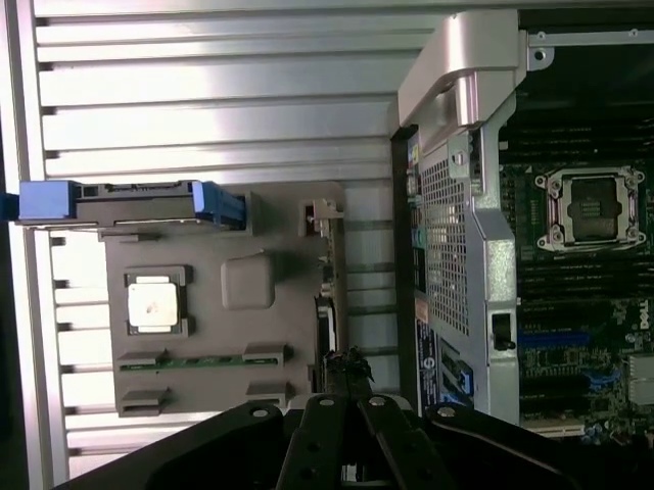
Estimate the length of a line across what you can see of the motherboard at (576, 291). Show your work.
True size ≈ 29.3 cm
Edge pixels: (576, 111), (576, 436)
Apparent size = 436 - 111 = 325 px
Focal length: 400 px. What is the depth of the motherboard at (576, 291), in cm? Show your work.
Depth = focal length · true size / apparent size = 400 · 29.3 / 325 = 36.1 cm
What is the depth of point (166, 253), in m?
0.367
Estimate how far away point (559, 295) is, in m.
0.363
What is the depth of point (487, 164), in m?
0.224
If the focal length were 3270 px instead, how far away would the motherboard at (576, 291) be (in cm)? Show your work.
Depth = focal length · true size / apparent size = 3270 · 29.3 / 325 = 294.8 cm
